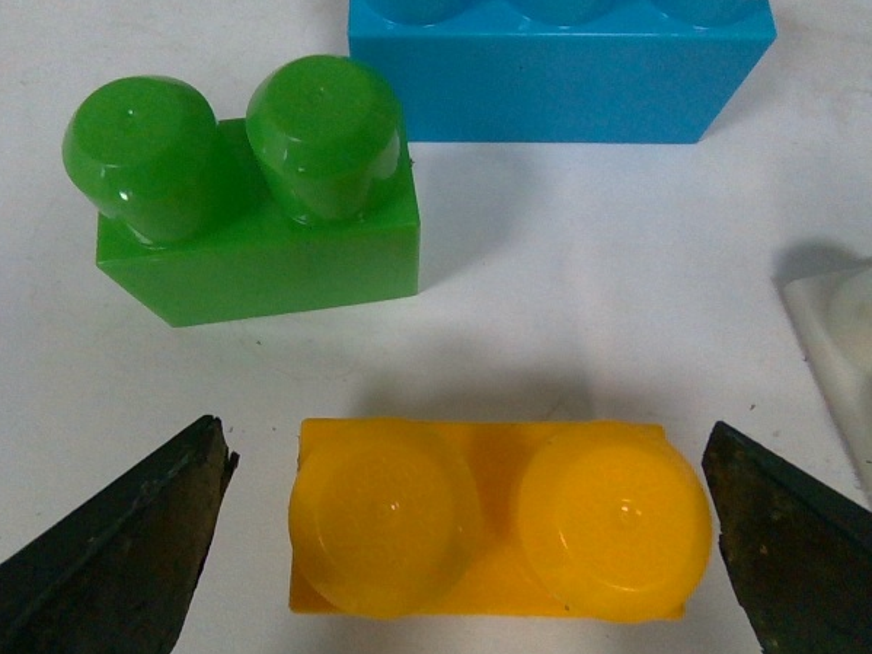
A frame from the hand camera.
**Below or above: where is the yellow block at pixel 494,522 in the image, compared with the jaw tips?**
In the image, the yellow block at pixel 494,522 is below the jaw tips.

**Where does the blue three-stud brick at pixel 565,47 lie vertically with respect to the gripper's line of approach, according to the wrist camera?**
Approximately 2.3 in up.

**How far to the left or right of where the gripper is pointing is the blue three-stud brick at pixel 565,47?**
About 1.0 in to the right, I think.

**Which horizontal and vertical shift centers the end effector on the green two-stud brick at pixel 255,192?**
Adjust 1.5 in to the left and 1.4 in up.

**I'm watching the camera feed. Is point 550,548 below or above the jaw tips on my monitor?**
In the image, point 550,548 is below the jaw tips.

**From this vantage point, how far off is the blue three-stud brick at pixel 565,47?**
The depth is 5.2 in.

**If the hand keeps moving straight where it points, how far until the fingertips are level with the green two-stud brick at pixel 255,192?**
Close to 1.2 in.

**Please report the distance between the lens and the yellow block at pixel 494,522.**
Approximately 3.6 in.

